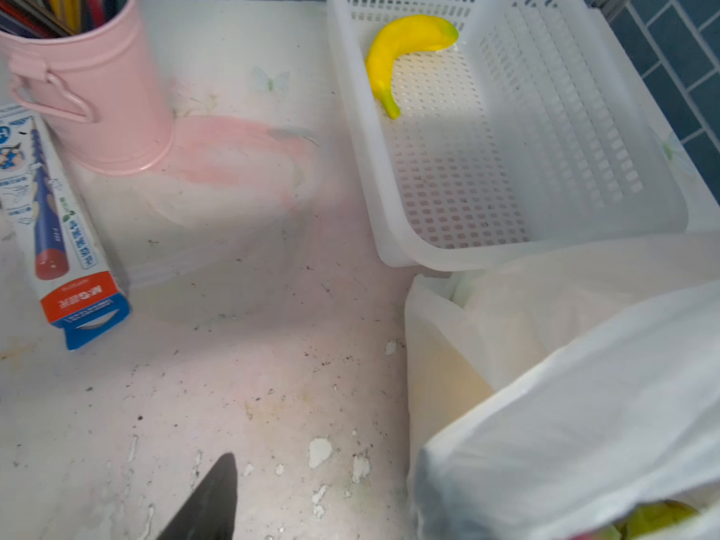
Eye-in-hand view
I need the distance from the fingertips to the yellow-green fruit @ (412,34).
Straight-line range from the fingertips to the yellow-green fruit @ (412,34): 42.1 centimeters.

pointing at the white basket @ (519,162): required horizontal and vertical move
To line the gripper up with the white basket, it should move 23.1 centimeters to the right and 3.9 centimeters up.

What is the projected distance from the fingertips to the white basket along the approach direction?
The fingertips would draw level with the white basket after a forward move of 31.9 centimeters.

